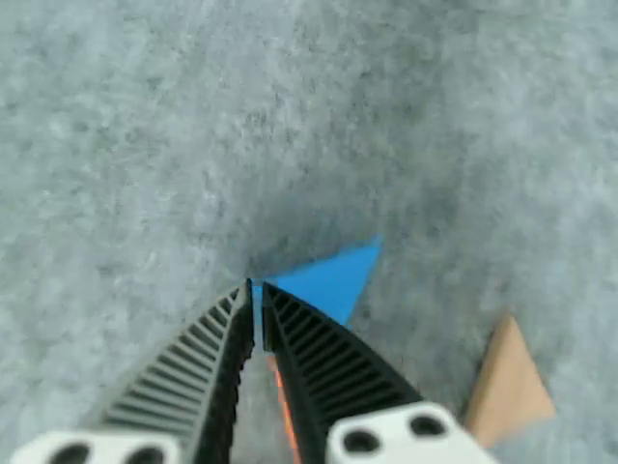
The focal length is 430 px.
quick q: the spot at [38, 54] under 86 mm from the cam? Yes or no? No
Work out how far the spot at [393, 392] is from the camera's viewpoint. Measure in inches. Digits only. 3.3
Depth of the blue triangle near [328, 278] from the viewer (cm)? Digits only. 13.3
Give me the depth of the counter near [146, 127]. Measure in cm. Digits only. 13.1
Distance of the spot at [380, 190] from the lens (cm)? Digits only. 14.1
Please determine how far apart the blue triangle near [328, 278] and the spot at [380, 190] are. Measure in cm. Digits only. 3.4
